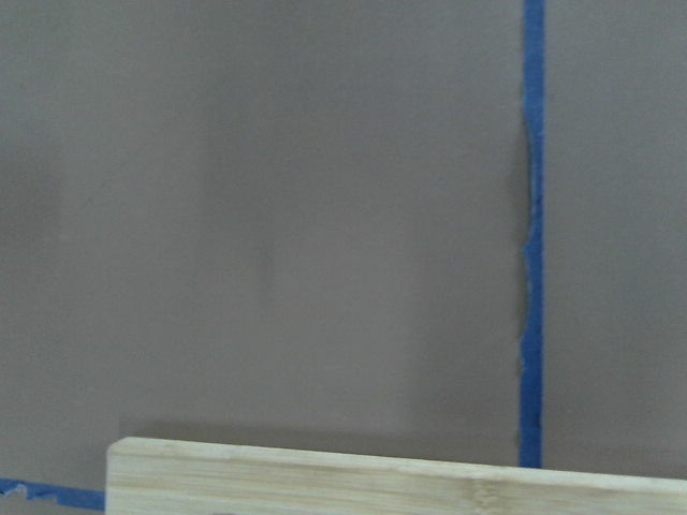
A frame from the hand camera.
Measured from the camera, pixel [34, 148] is 283 mm away.
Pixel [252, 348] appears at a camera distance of 253 mm.
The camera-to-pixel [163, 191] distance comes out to 267 mm.
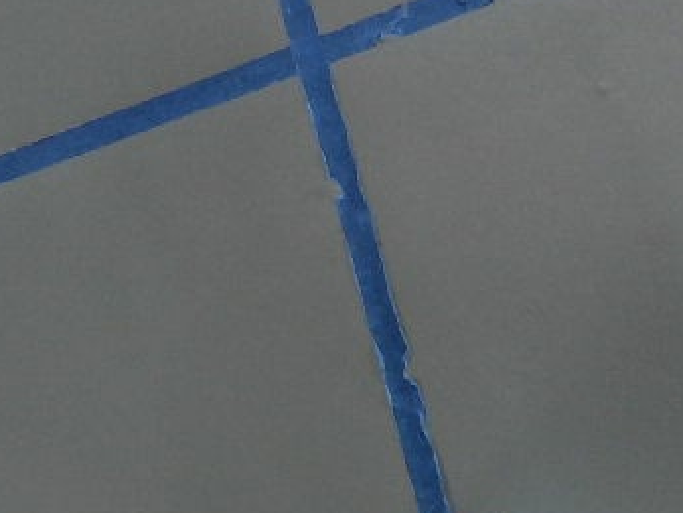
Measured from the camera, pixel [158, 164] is 292 mm away.
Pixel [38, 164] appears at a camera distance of 302 mm.
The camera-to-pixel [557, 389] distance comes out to 253 mm.
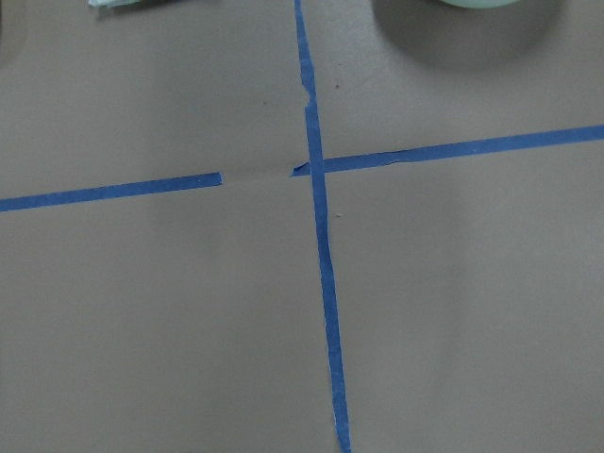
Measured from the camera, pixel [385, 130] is 316 mm away.
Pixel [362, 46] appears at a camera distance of 320 mm.
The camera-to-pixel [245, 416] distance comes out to 320 mm.
